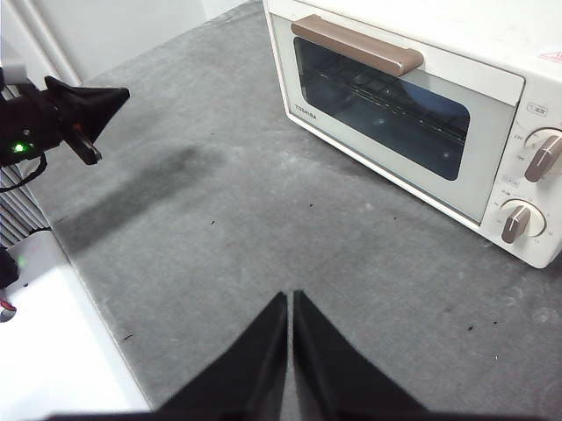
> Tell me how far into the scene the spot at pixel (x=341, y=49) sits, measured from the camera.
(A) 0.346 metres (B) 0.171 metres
(A)
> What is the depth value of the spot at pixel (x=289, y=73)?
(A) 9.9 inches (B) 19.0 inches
(B)
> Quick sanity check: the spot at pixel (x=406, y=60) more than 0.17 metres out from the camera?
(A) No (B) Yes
(B)
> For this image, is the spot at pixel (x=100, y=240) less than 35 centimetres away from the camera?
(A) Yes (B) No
(B)
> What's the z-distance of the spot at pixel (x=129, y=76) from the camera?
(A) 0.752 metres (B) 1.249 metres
(A)
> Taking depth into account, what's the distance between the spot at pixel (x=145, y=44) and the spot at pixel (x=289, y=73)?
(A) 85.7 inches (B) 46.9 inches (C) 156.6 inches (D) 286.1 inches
(B)
